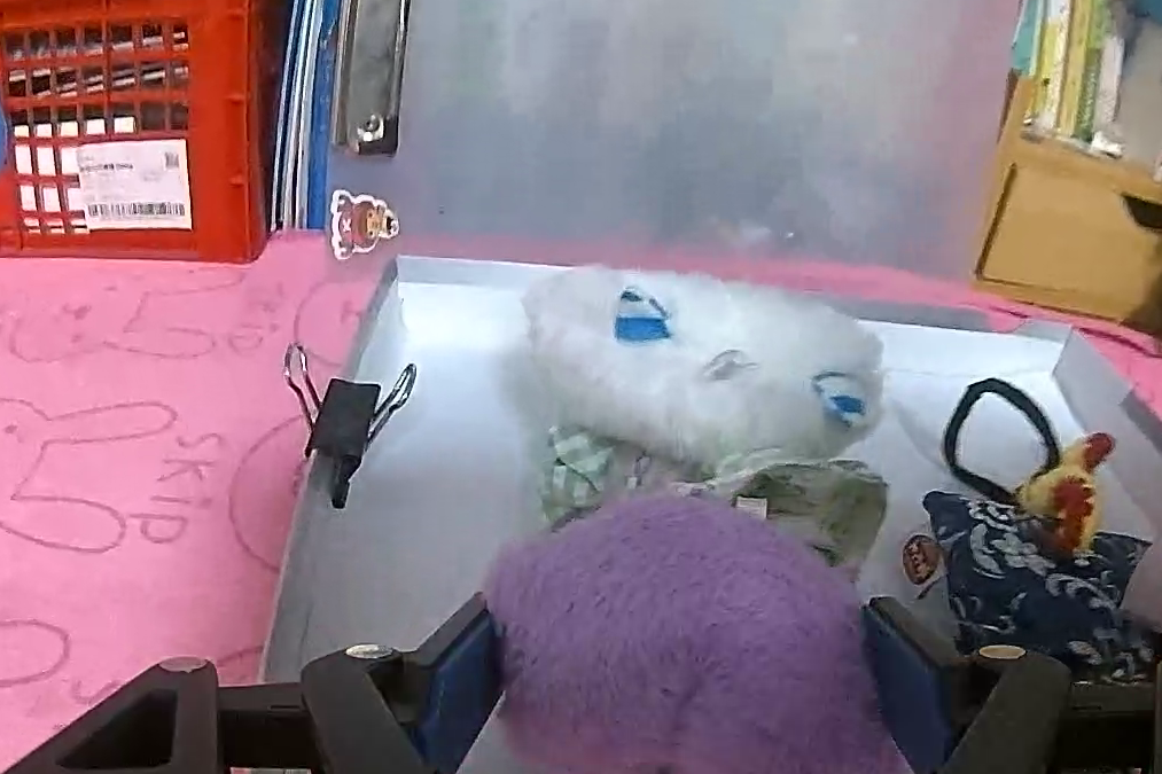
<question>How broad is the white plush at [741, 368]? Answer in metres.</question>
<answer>Looks like 0.042 metres.</answer>
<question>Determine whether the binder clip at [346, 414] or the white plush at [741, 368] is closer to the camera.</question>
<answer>The closer one is the white plush.</answer>
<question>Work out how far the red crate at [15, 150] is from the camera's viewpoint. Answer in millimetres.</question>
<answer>It's about 303 millimetres away.</answer>
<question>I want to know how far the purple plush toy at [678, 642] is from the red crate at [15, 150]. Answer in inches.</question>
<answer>Roughly 15.7 inches in a straight line.</answer>
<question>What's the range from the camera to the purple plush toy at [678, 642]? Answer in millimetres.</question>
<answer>Looks like 130 millimetres.</answer>
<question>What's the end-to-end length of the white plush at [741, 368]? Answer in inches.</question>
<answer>Looks like 3.4 inches.</answer>
